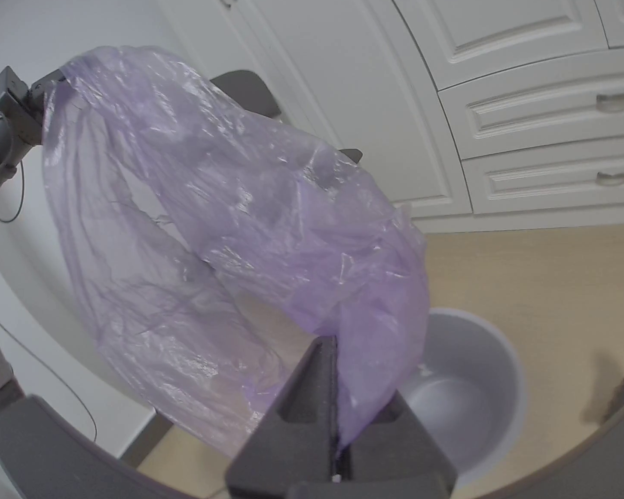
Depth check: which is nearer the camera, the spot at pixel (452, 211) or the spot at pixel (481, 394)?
The spot at pixel (481, 394) is nearer the lens.
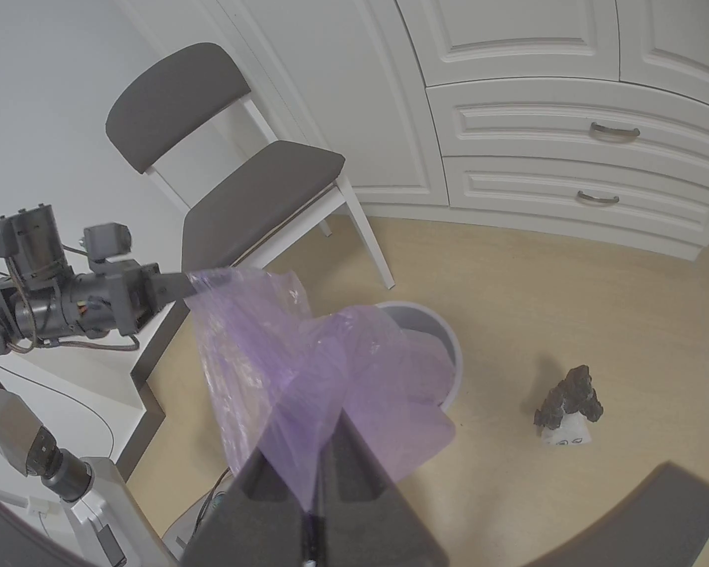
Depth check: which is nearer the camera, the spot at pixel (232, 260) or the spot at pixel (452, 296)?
The spot at pixel (232, 260) is nearer the lens.
